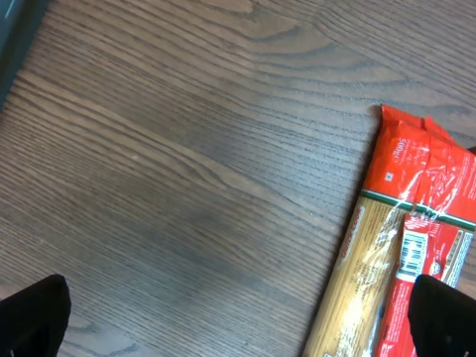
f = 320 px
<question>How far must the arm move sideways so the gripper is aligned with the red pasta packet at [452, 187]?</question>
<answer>147 mm right, more or less.</answer>
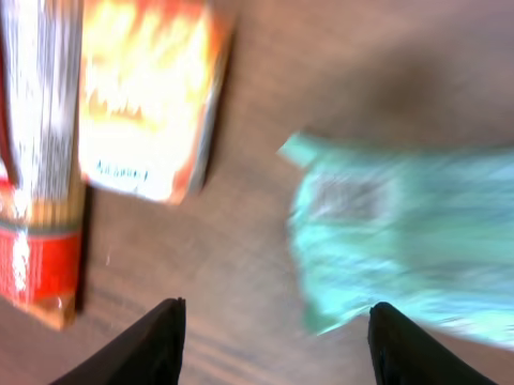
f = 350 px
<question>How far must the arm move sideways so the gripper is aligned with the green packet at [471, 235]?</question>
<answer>71 mm right, more or less.</answer>
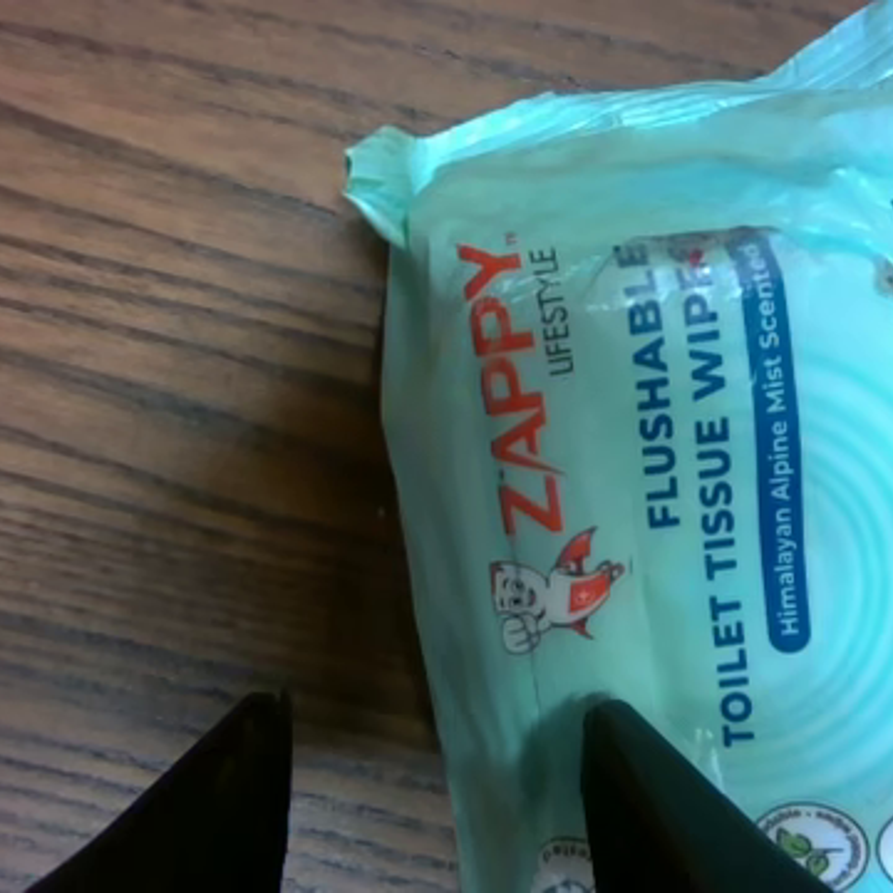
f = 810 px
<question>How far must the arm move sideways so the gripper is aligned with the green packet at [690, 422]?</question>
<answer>27 mm right, more or less.</answer>
